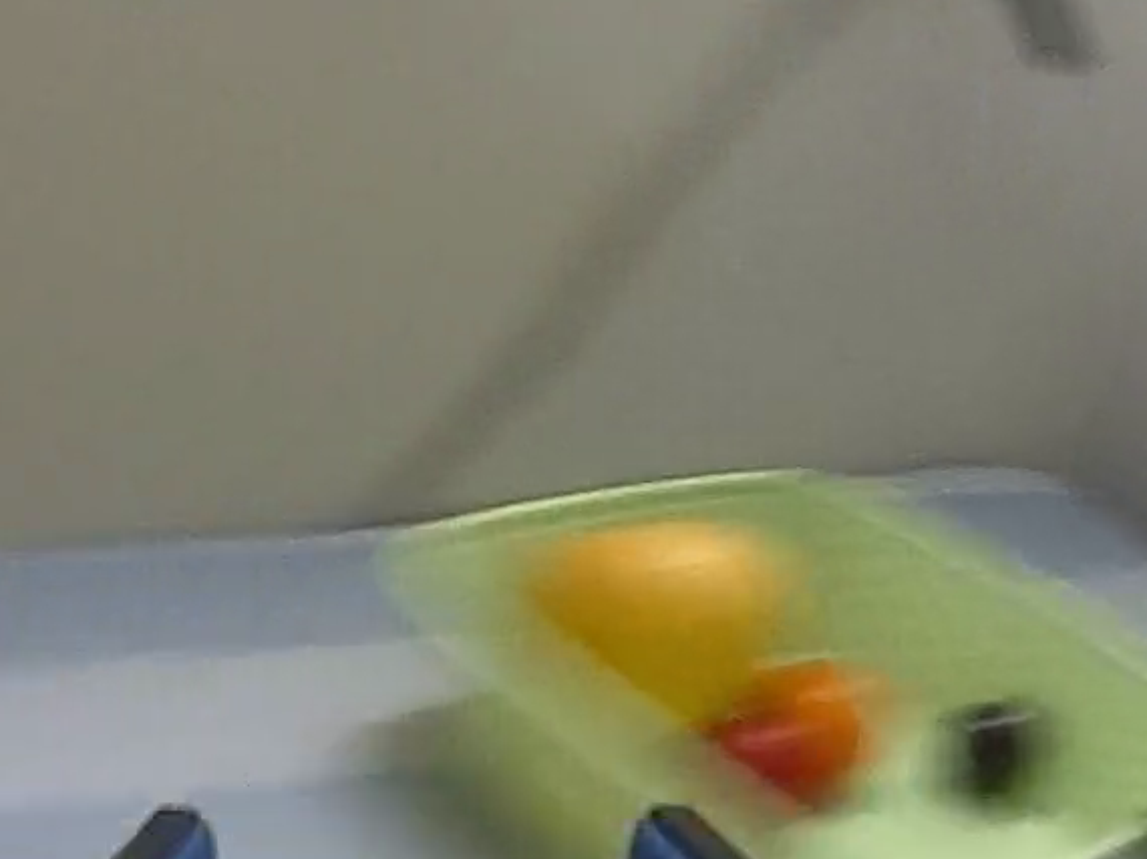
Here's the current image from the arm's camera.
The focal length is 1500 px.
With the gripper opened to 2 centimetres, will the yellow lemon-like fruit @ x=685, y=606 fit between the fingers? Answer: no
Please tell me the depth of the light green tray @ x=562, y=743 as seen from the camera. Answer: 32.6 centimetres
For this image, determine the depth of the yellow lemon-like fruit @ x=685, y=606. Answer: 35.1 centimetres
